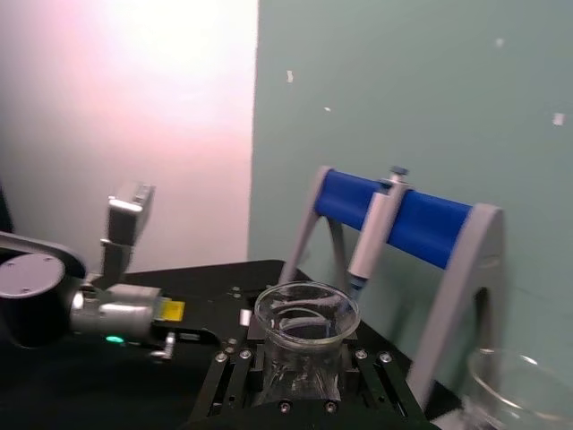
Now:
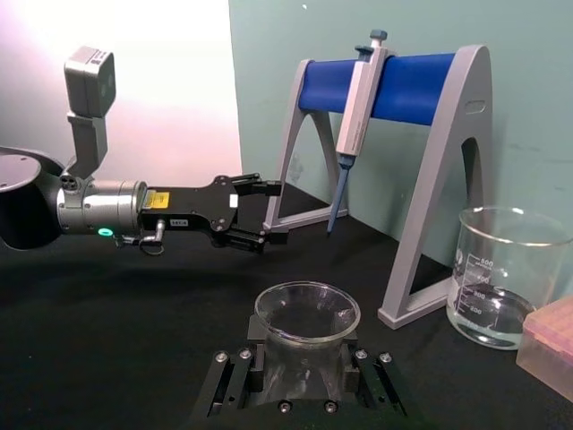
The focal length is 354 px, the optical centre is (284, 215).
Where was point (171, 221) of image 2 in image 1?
[181, 334]
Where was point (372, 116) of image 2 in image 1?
[387, 242]
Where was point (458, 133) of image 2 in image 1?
[472, 283]
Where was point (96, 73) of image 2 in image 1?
[137, 210]
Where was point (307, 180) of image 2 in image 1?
[315, 268]
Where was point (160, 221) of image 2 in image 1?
[171, 334]
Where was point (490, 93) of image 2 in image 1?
[503, 247]
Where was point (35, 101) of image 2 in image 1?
[60, 160]
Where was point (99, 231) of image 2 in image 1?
[108, 338]
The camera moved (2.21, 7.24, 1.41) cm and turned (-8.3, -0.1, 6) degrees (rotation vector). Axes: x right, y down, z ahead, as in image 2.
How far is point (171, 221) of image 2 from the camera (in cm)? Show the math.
In image 1: (181, 334)
Lens distortion: small
Without the rotation = (181, 334) rotated by (8.3, 0.1, -6) degrees = (196, 289)
Parallax in y = 289 − 221 = 68 px
Pixels from centre = 289 − 215 = 74 px
Depth = (focal length × move down − pixels from centre × move ahead) ÷ parallax = (354 × 7.24 − 74 × 1.41) ÷ 68 = (2562.96 − 104.34) ÷ 68 = 2458.62 ÷ 68 = 36.2 cm
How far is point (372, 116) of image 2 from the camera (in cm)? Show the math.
In image 1: (387, 242)
Lens distortion: small
Without the rotation = (387, 242) rotated by (8.3, 0.1, -6) degrees = (387, 180)
Parallax in y = 180 − 116 = 64 px
Pixels from centre = 180 − 215 = -35 px
Depth = (focal length × move down − pixels from centre × move ahead) ÷ parallax = (354 × 7.24 − (-35) × 1.41) ÷ 64 = (2562.96 − (-49.35)) ÷ 64 = 2612.31 ÷ 64 = 40.8 cm
